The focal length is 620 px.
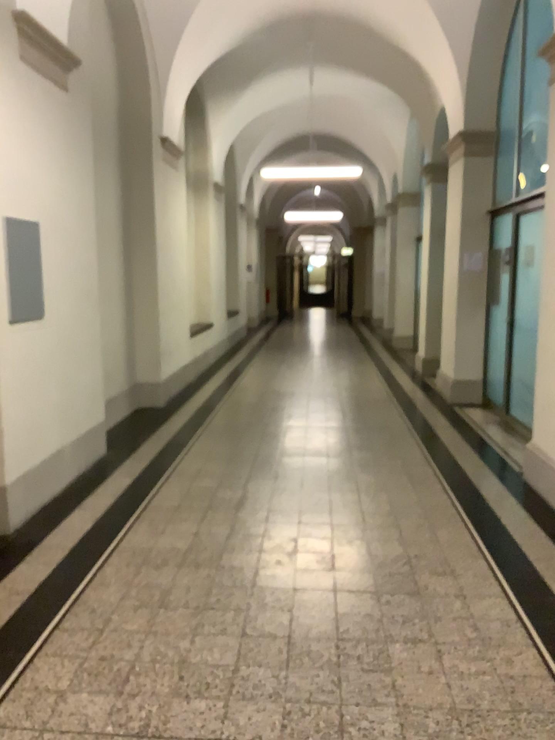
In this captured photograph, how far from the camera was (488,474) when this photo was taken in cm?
467

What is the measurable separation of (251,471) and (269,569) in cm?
154

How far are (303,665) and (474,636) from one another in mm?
751

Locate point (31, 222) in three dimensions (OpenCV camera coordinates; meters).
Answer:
(-1.48, -0.84, 3.77)

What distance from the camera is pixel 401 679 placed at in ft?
7.72

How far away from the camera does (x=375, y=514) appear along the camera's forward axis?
3941 mm

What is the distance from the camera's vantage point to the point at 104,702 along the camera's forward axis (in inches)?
87.8

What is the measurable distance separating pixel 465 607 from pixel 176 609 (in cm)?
132

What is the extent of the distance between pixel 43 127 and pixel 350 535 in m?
3.18

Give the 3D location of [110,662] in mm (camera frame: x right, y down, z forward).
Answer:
(-654, 1179, 2449)

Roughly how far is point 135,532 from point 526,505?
8.15 feet

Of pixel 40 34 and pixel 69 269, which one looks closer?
pixel 40 34

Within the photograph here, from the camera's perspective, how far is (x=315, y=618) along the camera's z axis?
2766 millimetres

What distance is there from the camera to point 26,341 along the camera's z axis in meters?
3.79

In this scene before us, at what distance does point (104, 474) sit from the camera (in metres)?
4.66

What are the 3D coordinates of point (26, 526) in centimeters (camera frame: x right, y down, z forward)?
(-151, 99, 377)

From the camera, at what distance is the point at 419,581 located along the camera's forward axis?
310 centimetres

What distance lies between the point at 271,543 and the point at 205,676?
1.19 m

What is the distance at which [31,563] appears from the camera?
10.7ft
